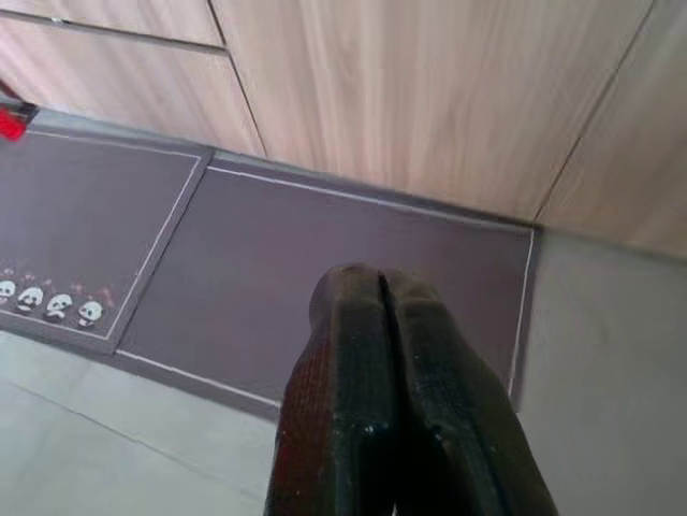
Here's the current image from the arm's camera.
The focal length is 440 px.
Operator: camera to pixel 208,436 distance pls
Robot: About 26.1 inches
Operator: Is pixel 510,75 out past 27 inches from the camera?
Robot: No
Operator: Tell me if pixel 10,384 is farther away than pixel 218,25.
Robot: Yes
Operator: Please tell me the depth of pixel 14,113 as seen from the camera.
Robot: About 39.4 inches
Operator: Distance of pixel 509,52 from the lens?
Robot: About 19.2 inches
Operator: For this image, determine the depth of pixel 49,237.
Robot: About 33.9 inches
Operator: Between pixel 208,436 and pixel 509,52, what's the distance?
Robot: About 26.1 inches
